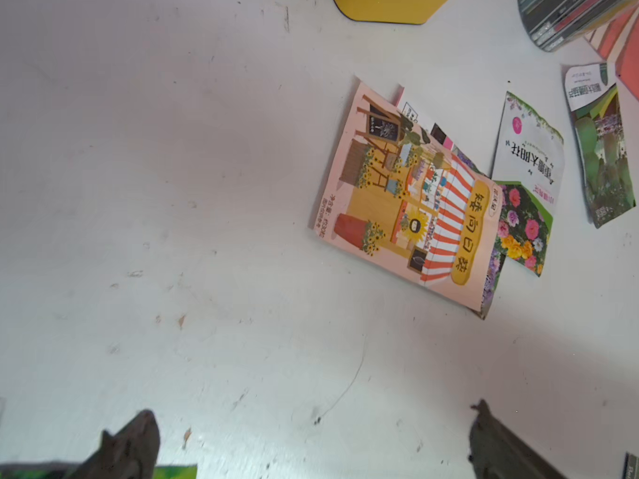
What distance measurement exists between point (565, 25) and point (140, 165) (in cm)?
40.5

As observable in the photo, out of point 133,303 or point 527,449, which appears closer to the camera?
point 527,449

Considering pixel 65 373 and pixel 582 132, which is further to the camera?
pixel 582 132

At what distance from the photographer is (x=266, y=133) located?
0.686ft

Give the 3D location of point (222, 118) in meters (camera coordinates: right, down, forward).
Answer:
(-0.060, -0.070, 0.197)

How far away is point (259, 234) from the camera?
0.665 ft

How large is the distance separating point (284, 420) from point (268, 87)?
8.10 inches

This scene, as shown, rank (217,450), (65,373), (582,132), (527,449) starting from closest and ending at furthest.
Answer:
1. (527,449)
2. (65,373)
3. (217,450)
4. (582,132)

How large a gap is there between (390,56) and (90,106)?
0.698ft

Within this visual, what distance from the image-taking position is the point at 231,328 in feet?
0.628

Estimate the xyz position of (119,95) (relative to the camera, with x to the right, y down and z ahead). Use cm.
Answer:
(-11.0, -7.4, 17.2)

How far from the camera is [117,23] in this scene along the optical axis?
174 mm

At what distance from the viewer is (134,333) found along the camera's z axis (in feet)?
0.551

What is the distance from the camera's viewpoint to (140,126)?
0.176m

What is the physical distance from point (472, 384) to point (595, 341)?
208mm

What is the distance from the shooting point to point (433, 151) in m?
0.269

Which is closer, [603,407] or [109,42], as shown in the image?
[109,42]

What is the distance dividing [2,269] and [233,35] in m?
0.175

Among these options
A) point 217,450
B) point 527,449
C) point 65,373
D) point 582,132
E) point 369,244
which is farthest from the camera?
point 582,132

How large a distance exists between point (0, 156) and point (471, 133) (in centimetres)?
33.6

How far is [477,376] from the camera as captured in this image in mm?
287

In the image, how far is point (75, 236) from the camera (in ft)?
0.521

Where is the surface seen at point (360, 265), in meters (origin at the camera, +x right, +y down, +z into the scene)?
(0.030, 0.019, 0.237)
